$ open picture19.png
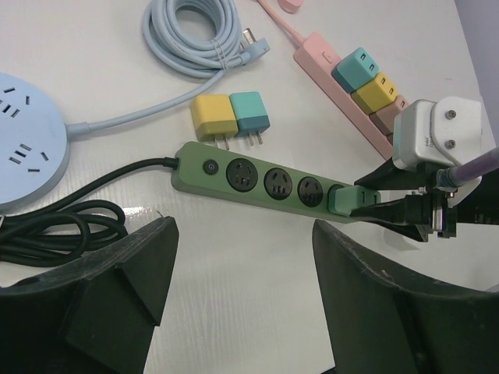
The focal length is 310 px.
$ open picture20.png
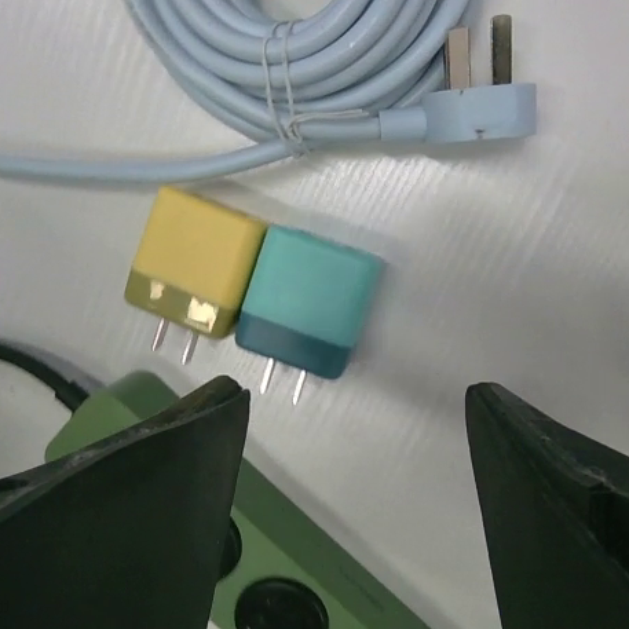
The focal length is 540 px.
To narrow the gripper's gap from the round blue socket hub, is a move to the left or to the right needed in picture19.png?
left

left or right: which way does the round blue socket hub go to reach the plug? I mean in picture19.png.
right

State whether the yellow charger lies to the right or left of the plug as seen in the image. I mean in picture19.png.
right

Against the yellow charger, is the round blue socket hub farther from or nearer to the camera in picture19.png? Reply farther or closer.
closer

